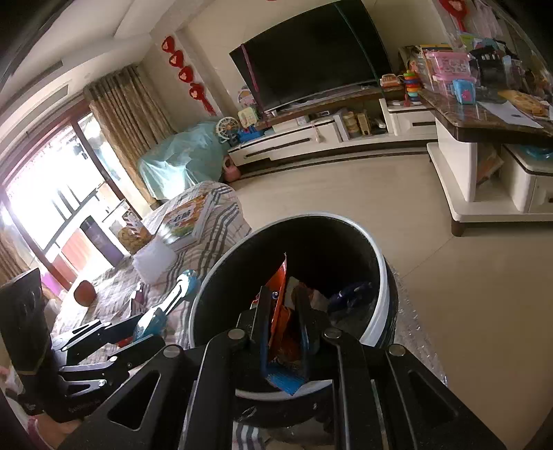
Input: I'd like the distance from the camera to the orange snack wrapper at <282, 312>. Answer in cm. Leave out the unit.
Output: 10.5
Input: dist the spot at pixel <113, 256> to the orange snack wrapper at <282, 312> in cm? Leave out the unit.
Output: 72.8
Input: Q: distance between the spot at pixel <364, 282> and the spot at pixel <149, 82> in cm? Leave out the unit.
Output: 339.2
Input: Give me the range from the camera to the spot at pixel <127, 302>. Answer in cm. Leave out the unit.
Output: 34.1
Input: Camera distance of the spot at pixel <180, 108> in cm? Leave out the unit.
Output: 219.1
Input: In the actual world, the spot at pixel <127, 302> is how far from the spot at pixel <448, 233> in cm? Leave out the unit.
Output: 104.4
Input: What's the camera depth reading for the spot at pixel <149, 82> in cm? Leave out the unit.
Output: 193.9
Input: Give me the depth of the spot at pixel <364, 282>. Answer in cm. Leave out the unit.
Output: 20.6
